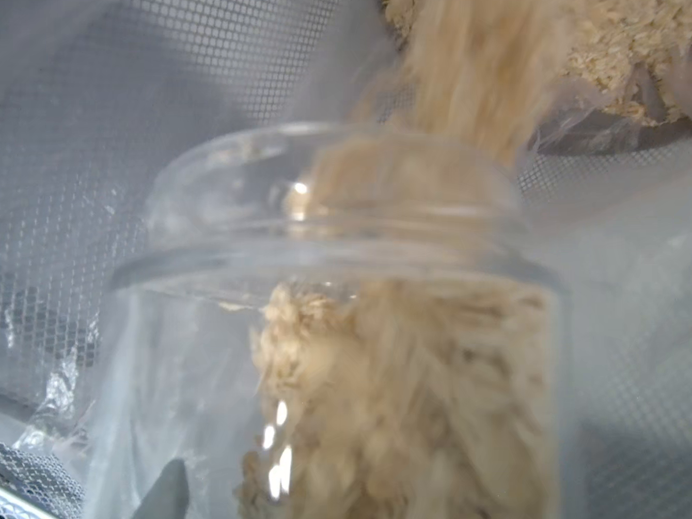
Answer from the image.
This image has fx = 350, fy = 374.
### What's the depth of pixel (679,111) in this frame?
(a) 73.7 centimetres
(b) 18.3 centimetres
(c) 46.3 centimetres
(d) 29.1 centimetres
b

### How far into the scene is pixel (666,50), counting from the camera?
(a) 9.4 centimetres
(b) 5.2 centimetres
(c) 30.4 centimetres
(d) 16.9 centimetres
d

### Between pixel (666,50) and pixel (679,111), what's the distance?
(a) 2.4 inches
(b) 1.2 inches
b

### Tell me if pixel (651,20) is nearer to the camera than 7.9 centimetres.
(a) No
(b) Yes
a

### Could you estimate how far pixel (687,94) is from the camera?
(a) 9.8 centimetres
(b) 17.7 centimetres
b

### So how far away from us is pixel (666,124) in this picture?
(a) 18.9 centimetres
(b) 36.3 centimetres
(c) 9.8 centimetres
a

